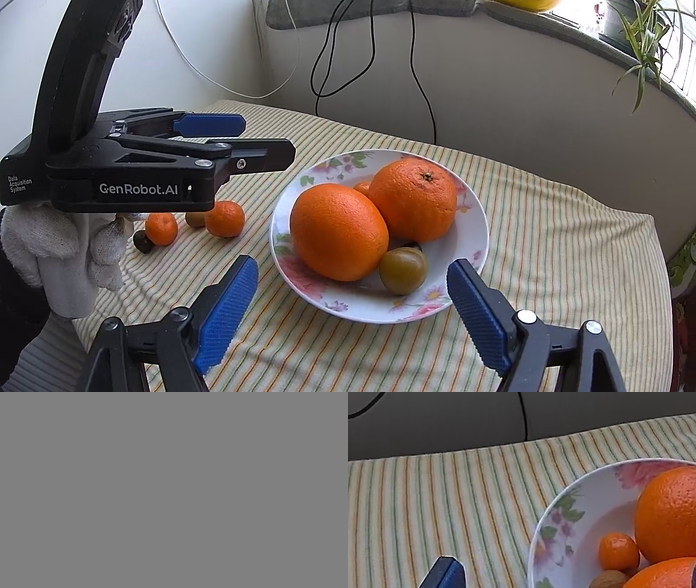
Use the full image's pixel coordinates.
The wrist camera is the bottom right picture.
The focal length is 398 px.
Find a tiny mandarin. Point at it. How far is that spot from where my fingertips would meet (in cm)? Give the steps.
Where the fingertips would meet: at (577, 562), depth ≈ 13.1 cm
Tiny mandarin: at (619, 552), depth ≈ 21.7 cm
Ahead = object depth − fingertip depth = 21.7 − 13.1 = 8.6 cm
Right of the fingertips ≈ 2.3 cm
Down from the fingertips ≈ 1.7 cm
Total distance = √(ahead² + right² + down²) = √(8.6² + 2.3² + 1.7²) = 9.1 cm
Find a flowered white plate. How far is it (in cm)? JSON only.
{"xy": [548, 547], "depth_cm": 21.1}
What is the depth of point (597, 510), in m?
0.244
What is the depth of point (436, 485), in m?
0.271
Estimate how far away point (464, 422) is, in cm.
45.6
